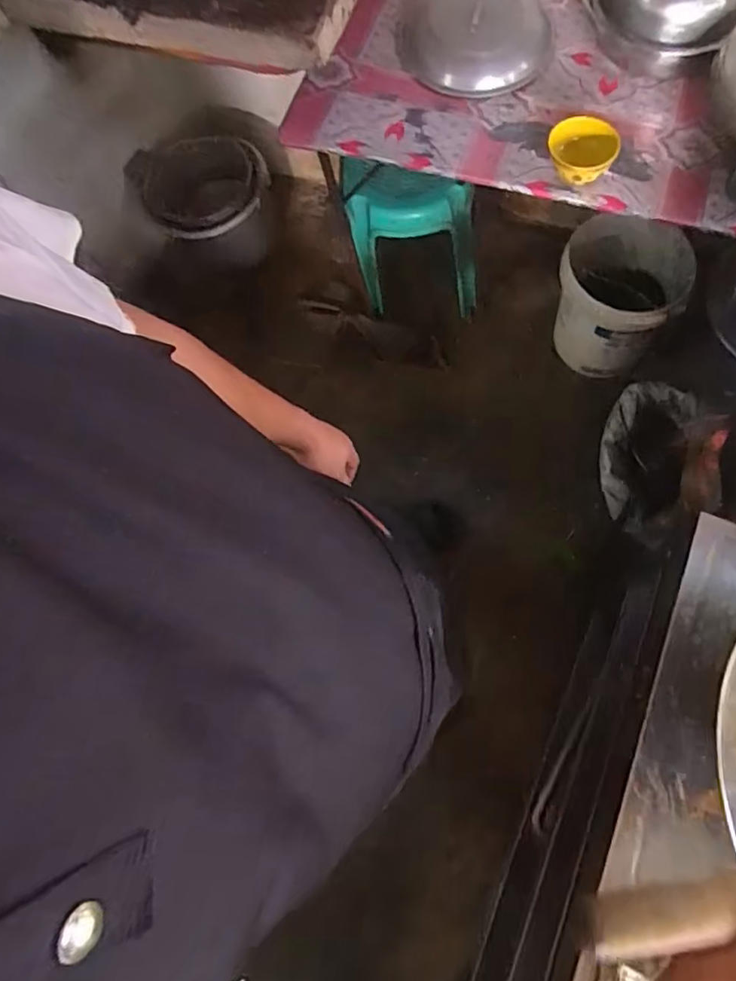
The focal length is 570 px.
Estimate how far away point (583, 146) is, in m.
0.926
